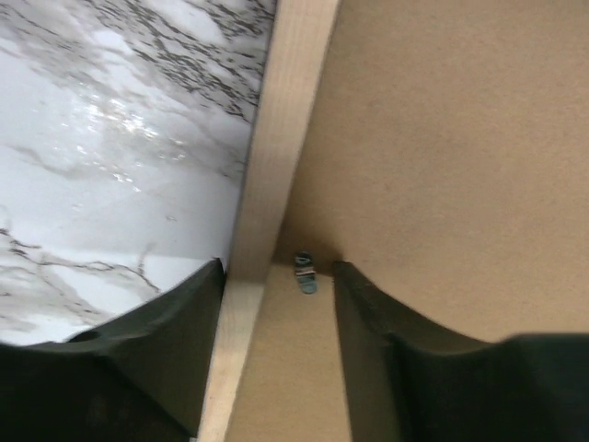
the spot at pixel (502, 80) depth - 0.126 metres
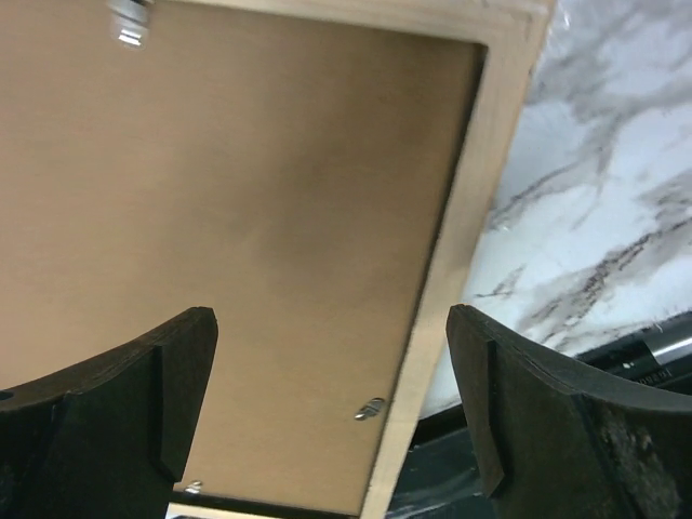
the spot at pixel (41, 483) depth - 0.066 metres
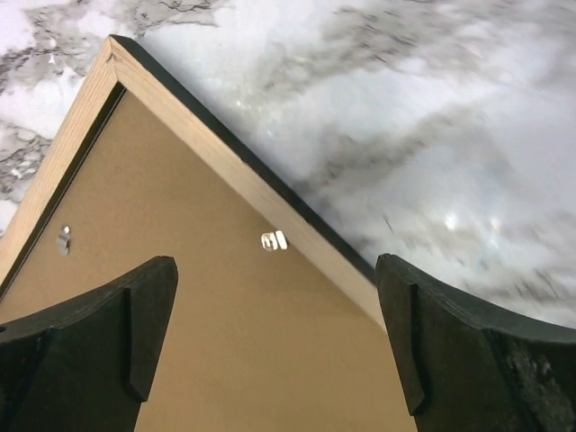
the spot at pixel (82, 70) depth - 0.203 metres
